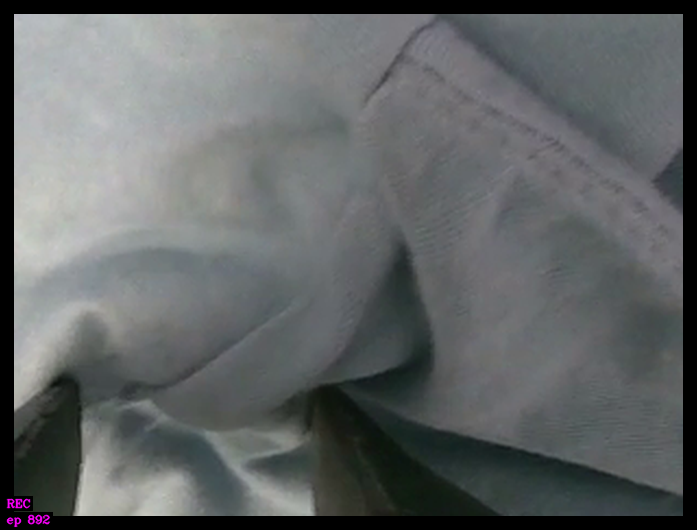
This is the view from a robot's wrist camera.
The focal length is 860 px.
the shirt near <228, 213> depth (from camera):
0.125 metres
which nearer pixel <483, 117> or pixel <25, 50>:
Pixel <483, 117>
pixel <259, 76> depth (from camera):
0.115 metres
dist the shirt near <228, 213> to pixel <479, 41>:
0.042 metres
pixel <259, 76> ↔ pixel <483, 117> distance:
0.031 metres
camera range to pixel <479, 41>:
0.107 metres
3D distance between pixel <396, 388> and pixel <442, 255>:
0.024 metres
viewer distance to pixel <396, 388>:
0.127 metres
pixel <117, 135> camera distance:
0.125 metres
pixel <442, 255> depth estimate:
0.113 metres
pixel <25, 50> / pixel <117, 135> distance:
0.020 metres
